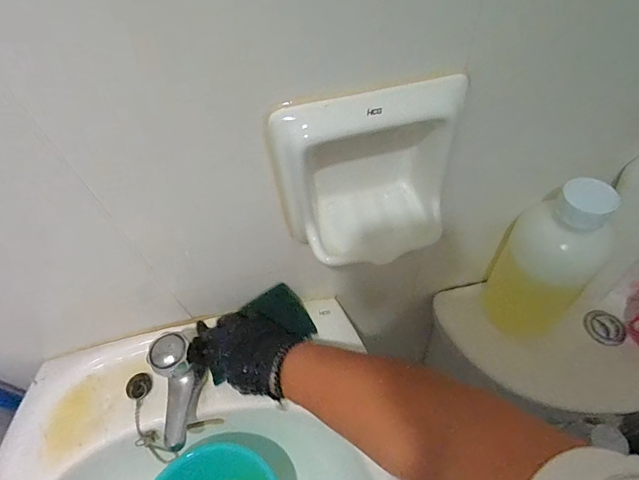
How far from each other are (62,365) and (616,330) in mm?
725

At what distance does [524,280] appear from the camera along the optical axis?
1.709 feet

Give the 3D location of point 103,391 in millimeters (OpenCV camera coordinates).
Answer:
(-261, 183, 463)

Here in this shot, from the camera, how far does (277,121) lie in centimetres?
27.7

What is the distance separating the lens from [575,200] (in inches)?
14.29

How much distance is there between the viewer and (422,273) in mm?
557

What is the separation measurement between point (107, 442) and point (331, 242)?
13.47 inches

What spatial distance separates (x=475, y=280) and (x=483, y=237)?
0.074 m

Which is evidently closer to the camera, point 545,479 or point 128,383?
point 545,479

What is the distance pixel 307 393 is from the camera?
368mm

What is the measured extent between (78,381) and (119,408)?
0.235 ft

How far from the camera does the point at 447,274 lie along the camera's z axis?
0.549 m

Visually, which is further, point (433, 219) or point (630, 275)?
point (630, 275)

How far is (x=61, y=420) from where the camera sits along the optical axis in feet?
1.461

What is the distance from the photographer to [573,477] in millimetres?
215

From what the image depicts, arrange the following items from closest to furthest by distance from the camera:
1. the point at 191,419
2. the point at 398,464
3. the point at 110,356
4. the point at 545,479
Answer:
the point at 545,479 → the point at 398,464 → the point at 191,419 → the point at 110,356

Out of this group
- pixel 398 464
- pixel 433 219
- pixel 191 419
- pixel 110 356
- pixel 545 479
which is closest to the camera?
pixel 545 479

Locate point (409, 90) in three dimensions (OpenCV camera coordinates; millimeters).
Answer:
(65, -108, 276)

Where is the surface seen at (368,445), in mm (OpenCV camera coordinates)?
(42, 179, 332)

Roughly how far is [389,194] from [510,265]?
246mm

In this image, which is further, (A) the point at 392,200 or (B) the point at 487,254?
(B) the point at 487,254

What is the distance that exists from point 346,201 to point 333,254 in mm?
58

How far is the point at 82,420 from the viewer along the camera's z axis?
1.457 feet
